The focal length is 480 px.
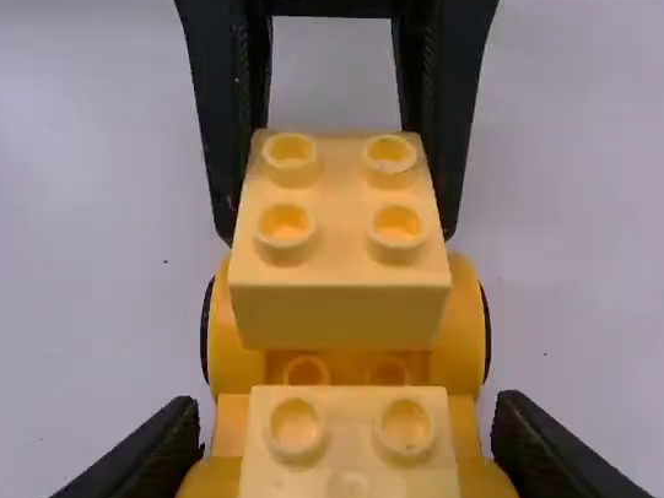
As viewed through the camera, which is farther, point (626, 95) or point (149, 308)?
point (626, 95)

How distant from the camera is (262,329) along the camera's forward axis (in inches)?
3.04

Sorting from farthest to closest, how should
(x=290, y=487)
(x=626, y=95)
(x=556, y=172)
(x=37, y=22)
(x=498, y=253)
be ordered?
(x=37, y=22) → (x=626, y=95) → (x=556, y=172) → (x=498, y=253) → (x=290, y=487)

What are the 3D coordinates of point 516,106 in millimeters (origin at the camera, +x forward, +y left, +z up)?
(191, -75, 58)

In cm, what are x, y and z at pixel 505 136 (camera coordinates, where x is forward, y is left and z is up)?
(17.9, -6.6, 4.3)

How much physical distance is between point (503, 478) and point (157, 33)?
23.9 cm

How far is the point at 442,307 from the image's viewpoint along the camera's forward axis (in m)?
0.072

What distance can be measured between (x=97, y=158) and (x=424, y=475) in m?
0.157

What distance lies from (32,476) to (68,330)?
0.037 m

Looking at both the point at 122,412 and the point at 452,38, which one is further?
the point at 122,412

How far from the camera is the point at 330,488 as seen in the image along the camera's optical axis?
0.218 feet

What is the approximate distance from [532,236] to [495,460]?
9.4 centimetres

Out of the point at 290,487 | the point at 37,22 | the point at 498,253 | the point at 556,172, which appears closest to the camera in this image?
the point at 290,487

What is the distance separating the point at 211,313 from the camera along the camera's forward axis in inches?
3.70

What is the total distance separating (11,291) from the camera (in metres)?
0.138

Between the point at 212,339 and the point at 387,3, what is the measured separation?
0.328 feet

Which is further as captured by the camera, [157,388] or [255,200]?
[157,388]

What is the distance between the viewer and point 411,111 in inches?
4.10

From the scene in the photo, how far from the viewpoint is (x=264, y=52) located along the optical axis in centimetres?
11.6

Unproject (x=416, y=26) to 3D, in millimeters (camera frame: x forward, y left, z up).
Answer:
(110, -20, 52)

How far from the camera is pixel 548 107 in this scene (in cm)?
19.1

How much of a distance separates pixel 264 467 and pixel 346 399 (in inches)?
0.60

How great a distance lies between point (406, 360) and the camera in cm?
8.9
